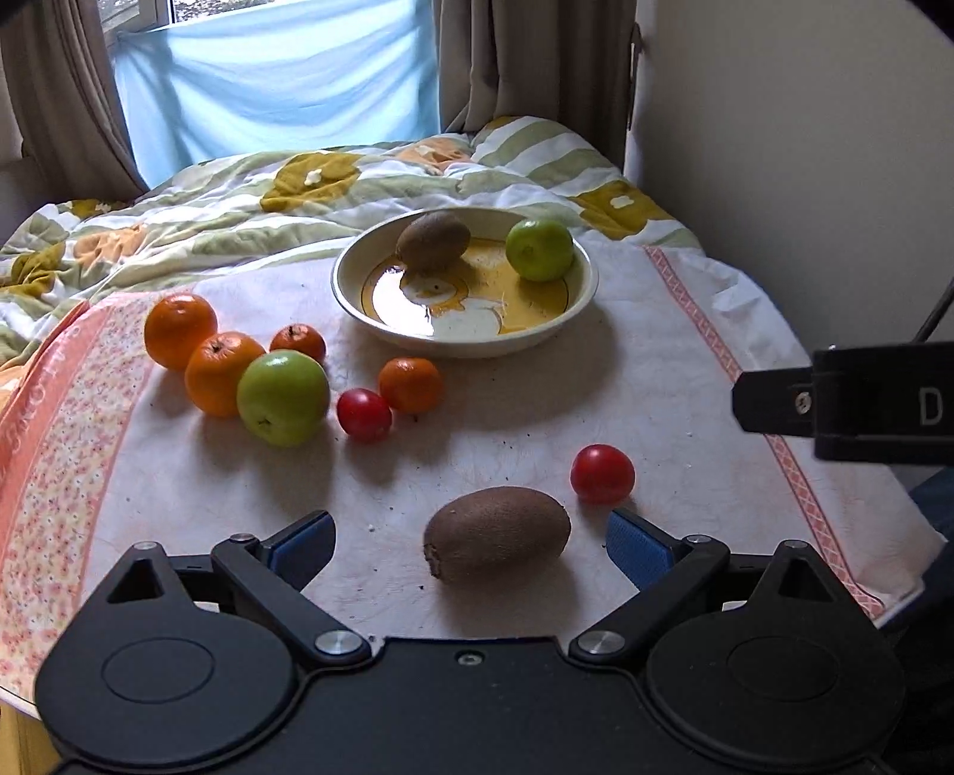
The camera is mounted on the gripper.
### Which one's nearer, the brown fuzzy kiwi or the small red tomato? Reply in plain English.
In the depth comparison of the brown fuzzy kiwi and the small red tomato, the closer one is the brown fuzzy kiwi.

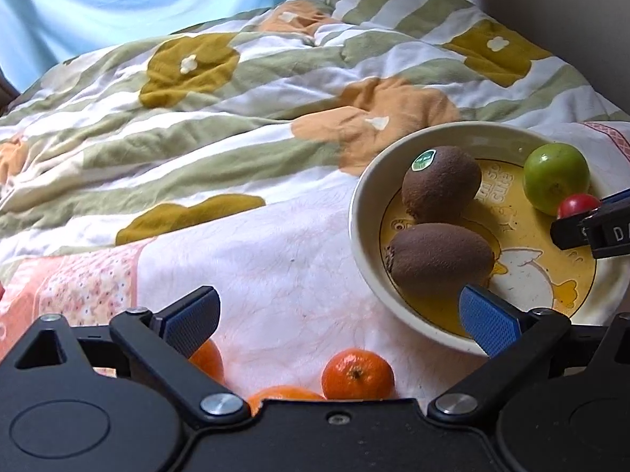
### Which one's nearer, the tangerine or the kiwi? Reply in plain English.
In the depth comparison of the tangerine and the kiwi, the closer one is the tangerine.

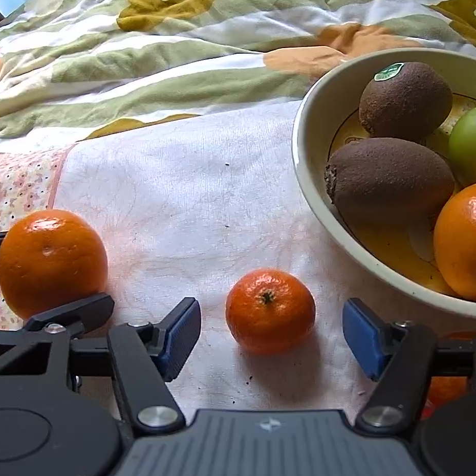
### Which one's nearer, the small mandarin or the patterned quilt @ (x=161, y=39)? Reply in plain English.
In the depth comparison of the small mandarin and the patterned quilt, the closer one is the small mandarin.

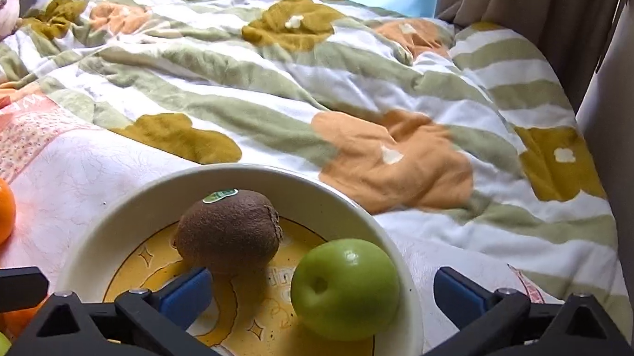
### Which one's nearer, the green apple or the striped flowered duvet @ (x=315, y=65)? Reply in plain English.
In the depth comparison of the green apple and the striped flowered duvet, the closer one is the green apple.

